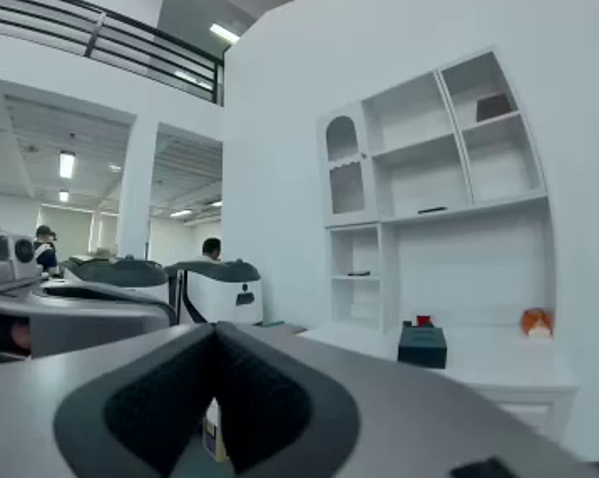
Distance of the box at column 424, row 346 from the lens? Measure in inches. About 30.5 in from the camera.
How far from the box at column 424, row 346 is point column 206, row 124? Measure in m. It comes to 2.405 m.
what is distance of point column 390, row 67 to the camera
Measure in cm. Roughly 133.1 cm.
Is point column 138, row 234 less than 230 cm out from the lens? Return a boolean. True
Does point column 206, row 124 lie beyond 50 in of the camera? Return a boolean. True
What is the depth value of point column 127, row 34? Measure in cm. Roughly 166.8 cm from the viewpoint.
